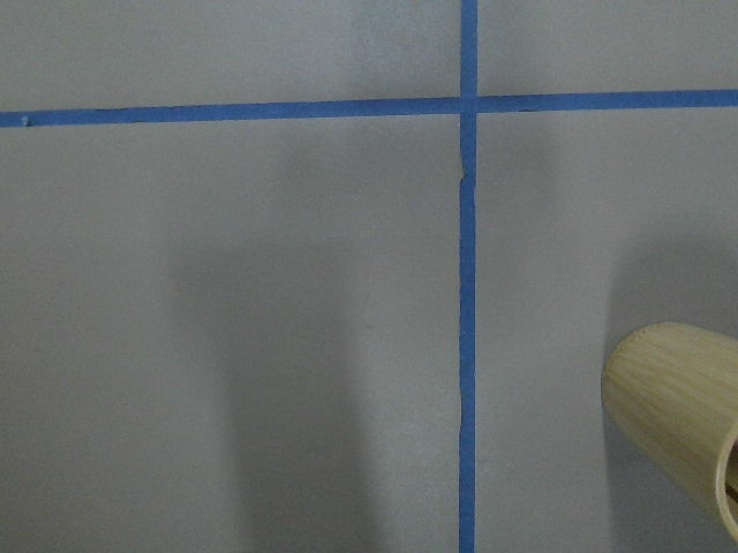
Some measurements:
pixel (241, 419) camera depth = 35.1 centimetres
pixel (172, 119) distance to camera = 34.1 centimetres
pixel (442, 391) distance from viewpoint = 34.0 centimetres
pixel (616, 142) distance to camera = 32.3 centimetres
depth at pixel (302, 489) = 35.1 centimetres
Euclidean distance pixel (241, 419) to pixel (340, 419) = 6.6 centimetres
